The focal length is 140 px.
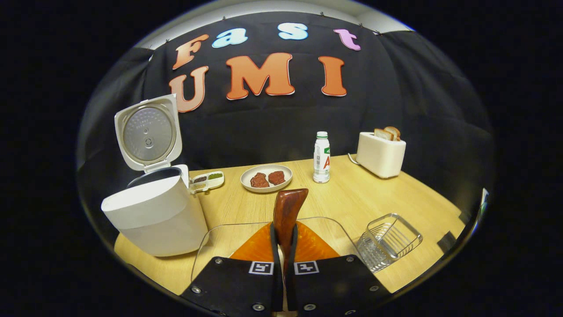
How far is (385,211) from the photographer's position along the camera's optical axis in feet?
0.93

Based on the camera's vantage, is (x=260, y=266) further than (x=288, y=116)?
No

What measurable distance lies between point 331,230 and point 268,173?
0.40 meters

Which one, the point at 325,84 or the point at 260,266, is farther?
the point at 325,84

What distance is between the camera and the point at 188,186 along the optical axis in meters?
0.24

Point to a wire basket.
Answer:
(389,239)

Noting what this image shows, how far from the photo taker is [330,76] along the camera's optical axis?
1.987 ft

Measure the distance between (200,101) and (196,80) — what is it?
0.17 meters

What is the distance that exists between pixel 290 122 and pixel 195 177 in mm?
585

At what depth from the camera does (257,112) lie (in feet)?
2.23

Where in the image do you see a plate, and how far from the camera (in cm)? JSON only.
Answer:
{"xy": [266, 178], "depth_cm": 57.0}

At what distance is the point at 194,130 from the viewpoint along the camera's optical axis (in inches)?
27.41

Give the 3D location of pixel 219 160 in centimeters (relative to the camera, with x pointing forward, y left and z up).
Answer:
(77.6, 38.2, 0.6)

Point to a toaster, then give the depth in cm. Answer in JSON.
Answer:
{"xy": [380, 154], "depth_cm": 43.2}

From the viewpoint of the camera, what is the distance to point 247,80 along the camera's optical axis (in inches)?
23.81

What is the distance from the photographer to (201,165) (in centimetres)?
78.6

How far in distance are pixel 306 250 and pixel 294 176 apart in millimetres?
488

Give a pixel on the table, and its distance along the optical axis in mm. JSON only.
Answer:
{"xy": [378, 198], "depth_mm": 343}

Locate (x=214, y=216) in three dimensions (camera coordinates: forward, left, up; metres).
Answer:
(0.349, 0.202, -0.186)

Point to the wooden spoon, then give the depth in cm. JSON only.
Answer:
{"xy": [288, 211], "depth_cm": 11.1}

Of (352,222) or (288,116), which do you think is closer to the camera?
(352,222)

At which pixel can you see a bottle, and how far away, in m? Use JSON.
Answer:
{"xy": [321, 156], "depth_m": 0.456}

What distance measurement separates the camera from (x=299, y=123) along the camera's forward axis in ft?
2.32
